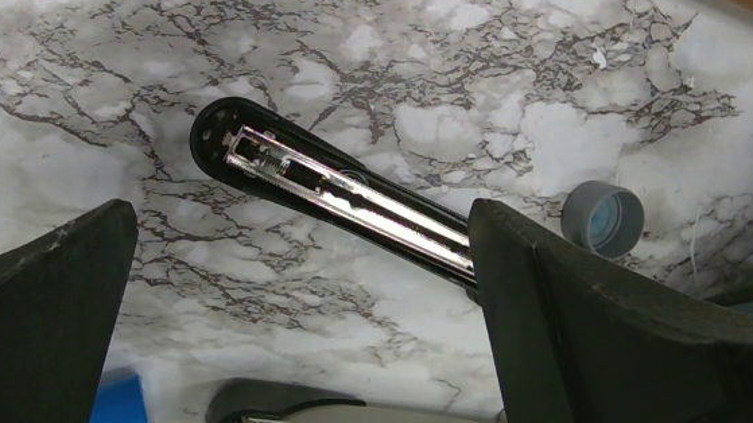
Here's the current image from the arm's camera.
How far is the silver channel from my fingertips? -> 8.5 cm
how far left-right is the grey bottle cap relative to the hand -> Right by 12.6 cm
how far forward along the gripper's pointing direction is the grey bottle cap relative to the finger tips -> 5.6 cm
